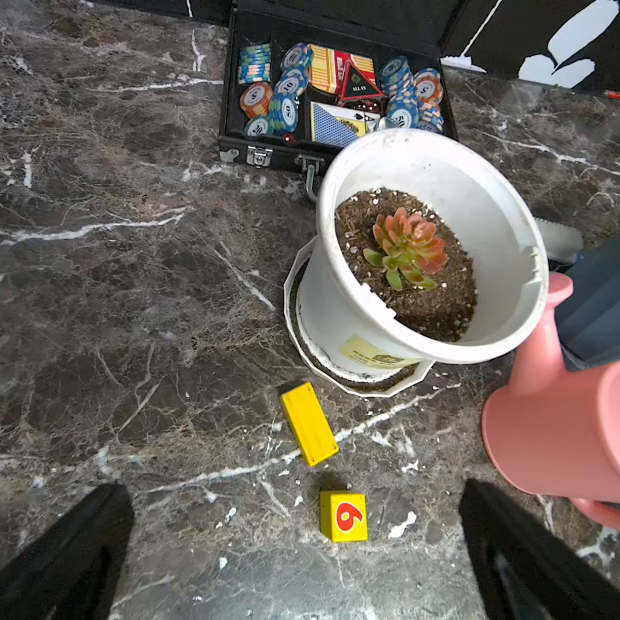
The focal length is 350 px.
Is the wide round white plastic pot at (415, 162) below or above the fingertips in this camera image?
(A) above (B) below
A
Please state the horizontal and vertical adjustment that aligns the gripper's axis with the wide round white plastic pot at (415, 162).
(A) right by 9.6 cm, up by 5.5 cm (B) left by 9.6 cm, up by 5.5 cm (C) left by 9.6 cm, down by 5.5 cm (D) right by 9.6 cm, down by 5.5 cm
A
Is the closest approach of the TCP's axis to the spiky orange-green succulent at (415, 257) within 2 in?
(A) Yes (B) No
B
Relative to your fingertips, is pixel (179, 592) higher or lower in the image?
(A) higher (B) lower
B
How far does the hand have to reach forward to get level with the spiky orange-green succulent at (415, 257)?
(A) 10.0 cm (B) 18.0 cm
B
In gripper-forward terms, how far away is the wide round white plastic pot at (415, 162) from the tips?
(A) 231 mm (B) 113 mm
A
